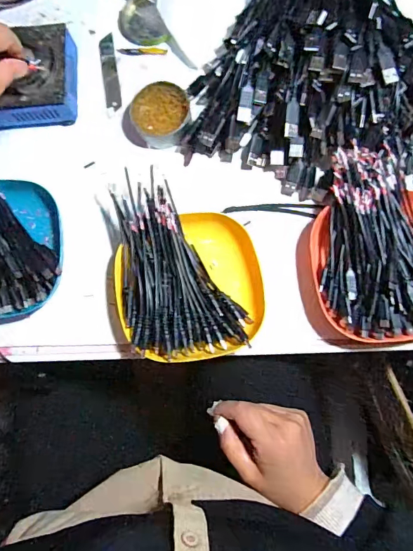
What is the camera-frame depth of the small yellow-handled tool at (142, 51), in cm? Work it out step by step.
Edges: (117, 52), (167, 51)
Actual size across the line of sight ≈ 5.7 cm
Size in pixels = √((167 − 117)² + (52 − 51)²) = 50 px
Focal length ≈ 420 px
Depth = focal length × actual size ÷ size in pixels = 420 × 5.7 ÷ 50 = 47.9 cm
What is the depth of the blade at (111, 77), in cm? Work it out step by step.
Edges: (105, 36), (115, 111)
Actual size across the line of sight ≈ 8.8 cm
Size in pixels = √((115 − 105)² + (111 − 36)²) = 76 px
Depth = focal length × actual size ÷ size in pixels = 420 × 8.8 ÷ 76 = 48.6 cm
